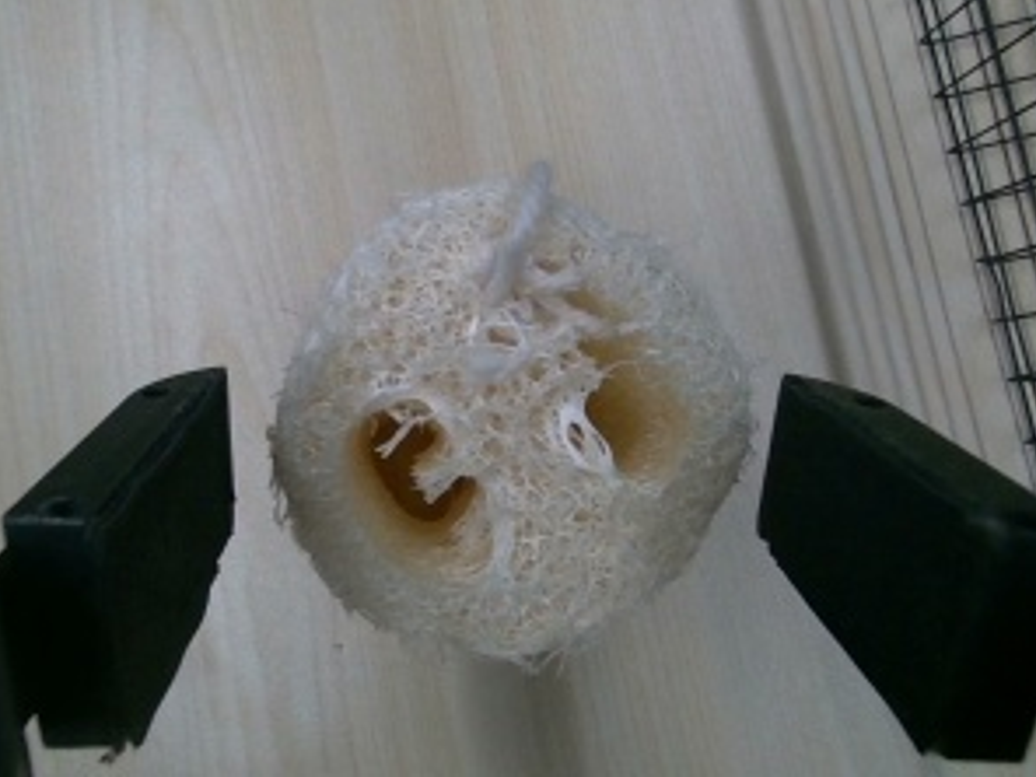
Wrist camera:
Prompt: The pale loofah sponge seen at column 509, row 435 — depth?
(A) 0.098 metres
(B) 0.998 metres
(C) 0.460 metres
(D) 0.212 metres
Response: A

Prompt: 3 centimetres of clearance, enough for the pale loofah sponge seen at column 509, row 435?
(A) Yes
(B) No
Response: B

